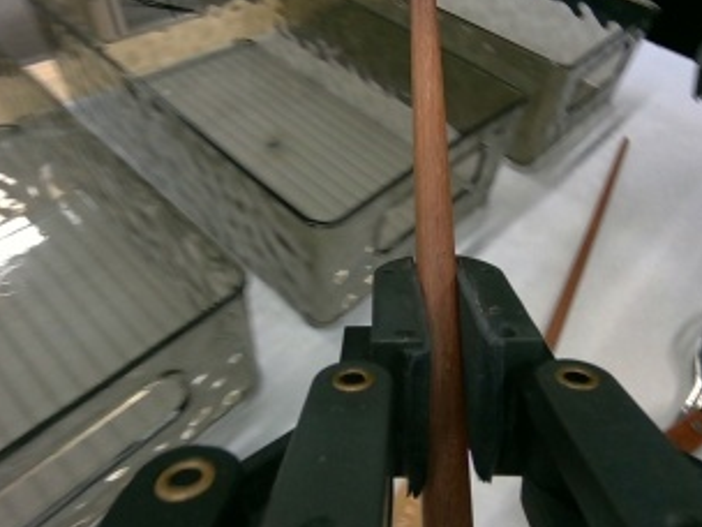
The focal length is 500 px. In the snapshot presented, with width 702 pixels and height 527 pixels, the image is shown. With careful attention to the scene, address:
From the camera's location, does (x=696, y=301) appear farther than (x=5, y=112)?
No

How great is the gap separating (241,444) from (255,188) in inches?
4.22

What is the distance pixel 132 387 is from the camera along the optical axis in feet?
0.519

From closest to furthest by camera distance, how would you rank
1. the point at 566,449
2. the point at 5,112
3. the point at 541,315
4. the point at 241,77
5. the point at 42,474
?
the point at 566,449
the point at 42,474
the point at 541,315
the point at 5,112
the point at 241,77

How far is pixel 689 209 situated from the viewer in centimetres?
32.5

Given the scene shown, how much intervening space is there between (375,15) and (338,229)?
18.4 cm

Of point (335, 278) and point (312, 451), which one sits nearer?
point (312, 451)

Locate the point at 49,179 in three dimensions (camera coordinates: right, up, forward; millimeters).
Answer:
(-176, 49, 307)

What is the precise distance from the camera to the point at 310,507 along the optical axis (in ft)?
0.161

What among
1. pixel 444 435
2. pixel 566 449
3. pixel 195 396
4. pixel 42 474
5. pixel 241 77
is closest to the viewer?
pixel 566 449

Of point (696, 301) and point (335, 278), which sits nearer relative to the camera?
point (335, 278)

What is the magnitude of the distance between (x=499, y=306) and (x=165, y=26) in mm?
378

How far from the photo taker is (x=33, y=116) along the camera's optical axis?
0.286m

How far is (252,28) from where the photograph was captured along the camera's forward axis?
16.57 inches

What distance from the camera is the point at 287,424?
22.1cm

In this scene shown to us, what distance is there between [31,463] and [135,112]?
18.7 cm

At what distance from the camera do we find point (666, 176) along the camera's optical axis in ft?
1.133

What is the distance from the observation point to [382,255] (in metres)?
0.246

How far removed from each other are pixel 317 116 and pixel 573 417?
33.2cm

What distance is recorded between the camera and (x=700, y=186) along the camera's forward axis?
0.341 m

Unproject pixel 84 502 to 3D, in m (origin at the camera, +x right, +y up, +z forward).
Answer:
(-0.091, -0.082, 0.180)

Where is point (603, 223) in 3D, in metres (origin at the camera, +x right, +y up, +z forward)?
(0.164, 0.026, 0.312)

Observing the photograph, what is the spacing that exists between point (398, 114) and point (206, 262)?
19.7cm
